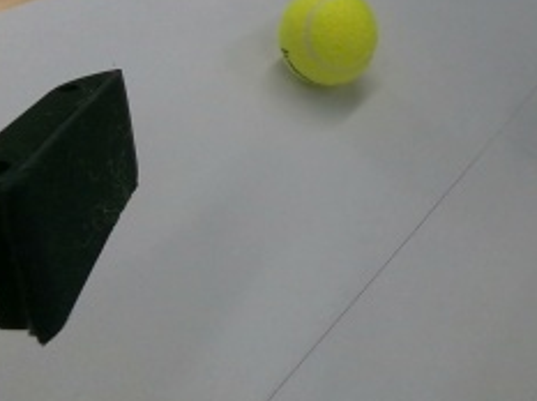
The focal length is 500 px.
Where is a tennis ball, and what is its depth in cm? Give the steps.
Position in the image: (326, 33)
Edge pixels: (280, 34), (376, 34)
Size in pixels = 376 - 280 = 96 px
Real size ≈ 6.2 cm
Depth = focal length · real size / size in pixels = 500 · 6.2 / 96 = 32.3 cm
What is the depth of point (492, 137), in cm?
35.4
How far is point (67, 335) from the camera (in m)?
0.213
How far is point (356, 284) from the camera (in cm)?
25.6
